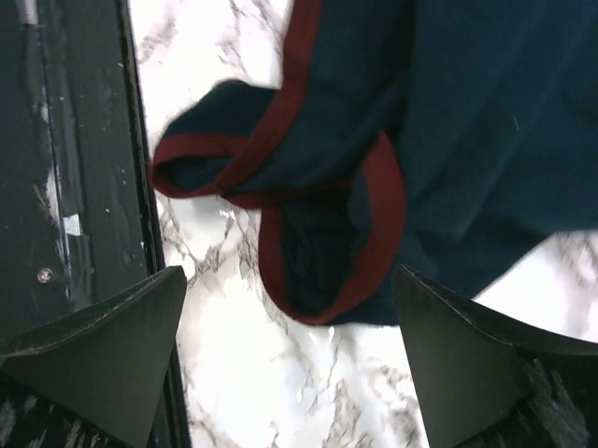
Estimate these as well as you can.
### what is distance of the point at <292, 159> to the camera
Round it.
Maybe 21 cm.

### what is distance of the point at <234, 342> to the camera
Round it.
Maybe 27 cm.

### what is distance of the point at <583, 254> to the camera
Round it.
Maybe 26 cm.

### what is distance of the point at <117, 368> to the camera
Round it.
Maybe 9 cm.

